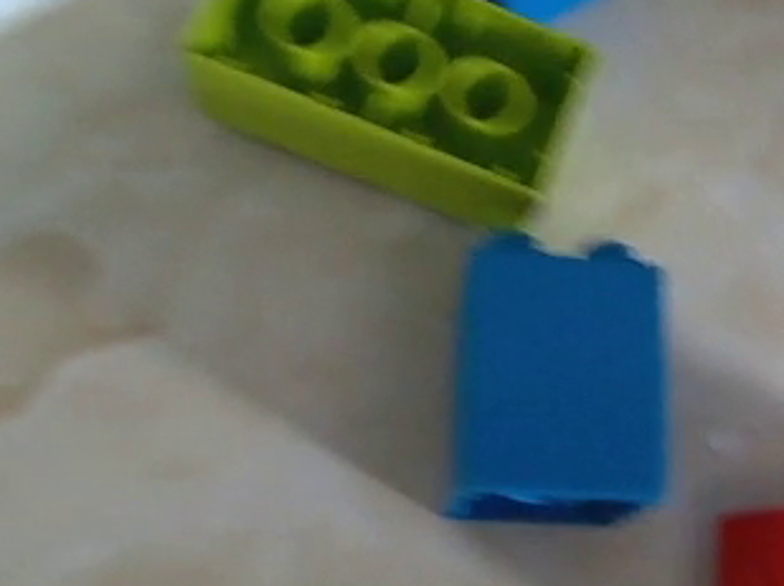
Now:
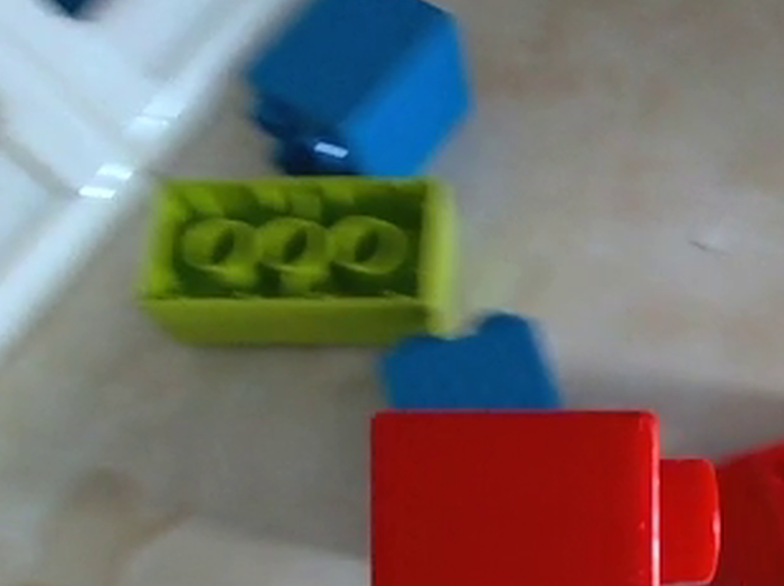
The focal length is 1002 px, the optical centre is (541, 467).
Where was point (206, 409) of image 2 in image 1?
[214, 210]
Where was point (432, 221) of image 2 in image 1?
[575, 101]
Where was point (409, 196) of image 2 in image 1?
[554, 56]
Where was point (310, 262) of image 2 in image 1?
[411, 88]
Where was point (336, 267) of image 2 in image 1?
[435, 105]
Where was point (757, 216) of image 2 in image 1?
out of view
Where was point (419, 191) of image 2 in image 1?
[570, 56]
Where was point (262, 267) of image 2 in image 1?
[348, 69]
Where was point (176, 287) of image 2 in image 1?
[231, 49]
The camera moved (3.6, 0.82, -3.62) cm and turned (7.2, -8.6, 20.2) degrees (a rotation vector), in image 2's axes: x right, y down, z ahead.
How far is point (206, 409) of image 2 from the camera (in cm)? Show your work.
In image 1: (214, 210)
Lens distortion: small
Corrected for the turn = (214, 210) rotated by (-7.2, 8.6, -20.2) degrees = (333, 441)
Parallax in x = 333 - 206 = 127 px
Pixels from centre = 333 - 541 = -208 px
Depth = (focal length × move right - pixels from centre × move ahead) / parallax = (1002 × 3.6 - (-208) × (-3.62)) / 127 = (3607.2 - 752.96) / 127 = 2854.24 / 127 = 22.5 cm
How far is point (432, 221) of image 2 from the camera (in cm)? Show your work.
In image 1: (575, 101)
Lens distortion: small
Corrected for the turn = (575, 101) rotated by (-7.2, 8.6, -20.2) degrees = (616, 218)
Parallax in x = 616 - 432 = 184 px
Pixels from centre = 616 - 541 = 75 px
Depth = (focal length × move right - pixels from centre × move ahead) / parallax = (1002 × 3.6 - 75 × (-3.62)) / 184 = (3607.2 - (-271.5)) / 184 = 3878.7 / 184 = 21.1 cm
